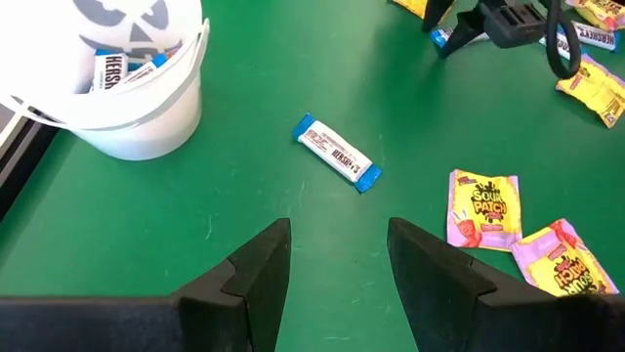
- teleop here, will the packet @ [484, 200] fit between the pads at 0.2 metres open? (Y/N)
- Y
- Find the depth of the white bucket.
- approx. 0.212 metres
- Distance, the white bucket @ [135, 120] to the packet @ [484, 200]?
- approx. 0.312 metres
